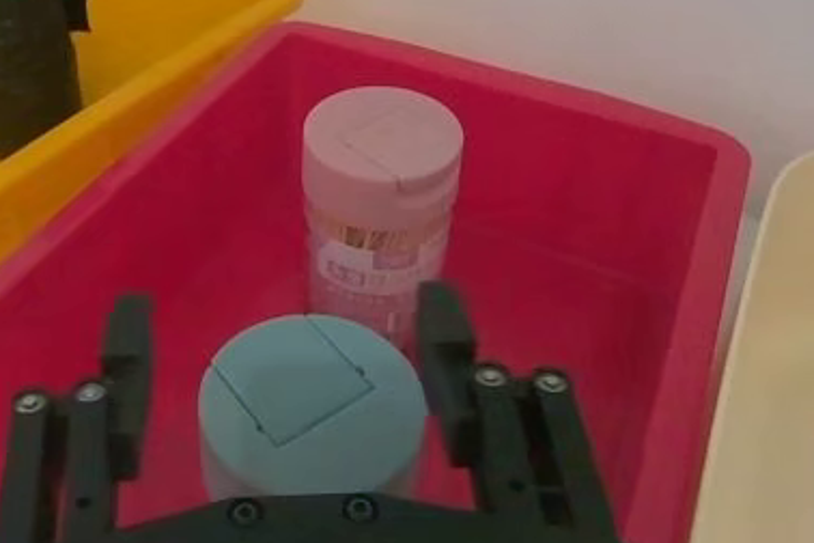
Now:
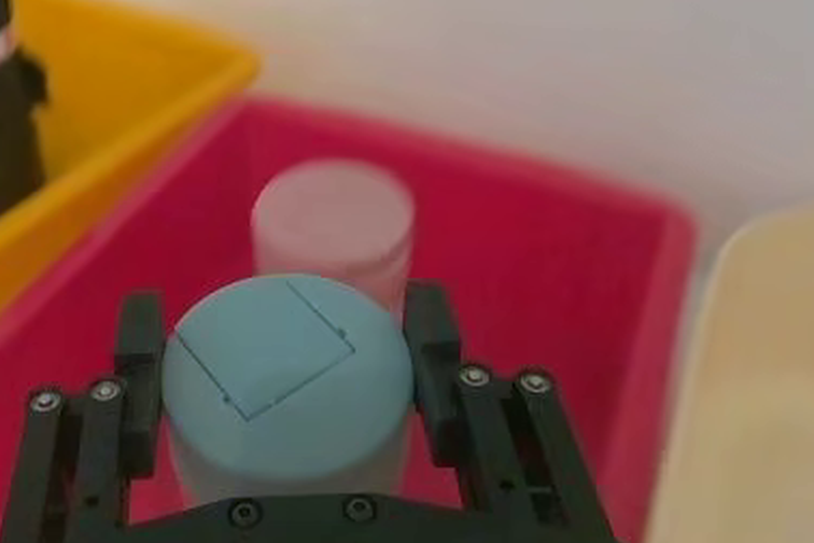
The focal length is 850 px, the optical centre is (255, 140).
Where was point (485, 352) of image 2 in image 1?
[525, 285]
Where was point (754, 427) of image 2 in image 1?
[797, 366]
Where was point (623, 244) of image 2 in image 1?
[673, 178]
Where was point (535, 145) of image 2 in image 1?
[577, 84]
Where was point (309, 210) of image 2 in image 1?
[357, 131]
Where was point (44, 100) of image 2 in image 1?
[81, 25]
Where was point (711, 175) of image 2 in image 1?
[760, 117]
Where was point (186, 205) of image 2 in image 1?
[227, 130]
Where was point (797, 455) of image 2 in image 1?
out of view
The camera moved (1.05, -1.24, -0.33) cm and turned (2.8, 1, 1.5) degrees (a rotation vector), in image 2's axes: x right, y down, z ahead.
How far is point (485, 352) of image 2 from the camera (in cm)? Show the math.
In image 1: (525, 285)
Lens distortion: small
With the camera's turn undone = (525, 285) rotated by (-2.8, -1, -1.5) degrees = (515, 320)
Parallax in y = 320 − 352 = -32 px
Pixels from centre = 320 − 140 = 180 px
Depth = (focal length × move down − pixels from centre × move ahead) ÷ parallax = (850 × (-1.24) − 180 × (-0.33)) ÷ (-32) = (-1054 − (-59.4)) ÷ (-32) = -994.6 ÷ (-32) = 31.1 cm
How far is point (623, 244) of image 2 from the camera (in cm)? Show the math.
In image 1: (673, 178)
Lens distortion: small
With the camera's turn undone = (673, 178) rotated by (-2.8, -1, -1.5) degrees = (657, 209)
Parallax in y = 209 − 244 = -35 px
Pixels from centre = 209 − 140 = 69 px
Depth = (focal length × move down − pixels from centre × move ahead) ÷ parallax = (850 × (-1.24) − 69 × (-0.33)) ÷ (-35) = (-1054 − (-22.77)) ÷ (-35) = -1031.23 ÷ (-35) = 29.5 cm
